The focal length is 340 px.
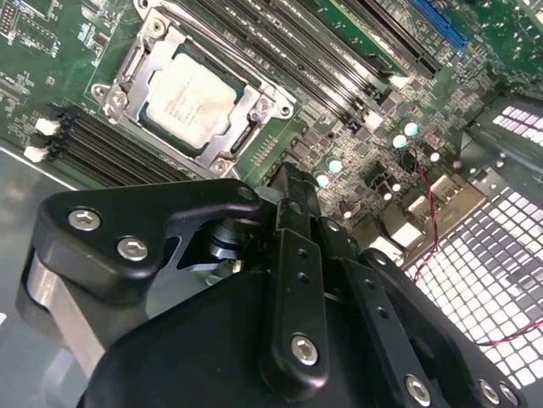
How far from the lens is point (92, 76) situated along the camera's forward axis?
0.628 feet

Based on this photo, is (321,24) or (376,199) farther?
(376,199)

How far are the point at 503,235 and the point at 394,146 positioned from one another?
75 mm

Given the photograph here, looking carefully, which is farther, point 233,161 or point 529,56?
point 233,161

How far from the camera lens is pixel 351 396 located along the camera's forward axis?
0.212ft

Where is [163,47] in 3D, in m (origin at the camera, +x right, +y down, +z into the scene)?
(-0.057, -0.082, 0.177)

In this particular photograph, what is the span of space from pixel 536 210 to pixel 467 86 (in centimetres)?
7.9

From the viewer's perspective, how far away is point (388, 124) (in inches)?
8.04

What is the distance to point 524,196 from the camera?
172 millimetres

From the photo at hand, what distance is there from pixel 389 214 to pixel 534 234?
0.08 metres

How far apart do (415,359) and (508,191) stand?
0.15m

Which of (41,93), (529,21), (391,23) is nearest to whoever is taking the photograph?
(529,21)

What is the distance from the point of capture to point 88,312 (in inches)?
2.50

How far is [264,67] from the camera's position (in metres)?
0.19

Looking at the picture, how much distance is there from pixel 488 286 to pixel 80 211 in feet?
0.59

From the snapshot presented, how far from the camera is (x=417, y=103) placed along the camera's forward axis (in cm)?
19.9

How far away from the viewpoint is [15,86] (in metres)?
0.19

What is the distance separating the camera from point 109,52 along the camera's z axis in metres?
0.18

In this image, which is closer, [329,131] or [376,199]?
[329,131]

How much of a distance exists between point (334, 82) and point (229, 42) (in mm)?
62

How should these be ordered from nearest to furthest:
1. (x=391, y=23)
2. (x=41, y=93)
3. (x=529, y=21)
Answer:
(x=529, y=21), (x=391, y=23), (x=41, y=93)

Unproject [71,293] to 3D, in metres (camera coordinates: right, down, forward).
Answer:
(-0.039, 0.018, 0.065)

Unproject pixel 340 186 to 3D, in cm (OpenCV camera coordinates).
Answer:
(4.7, -1.1, 22.5)
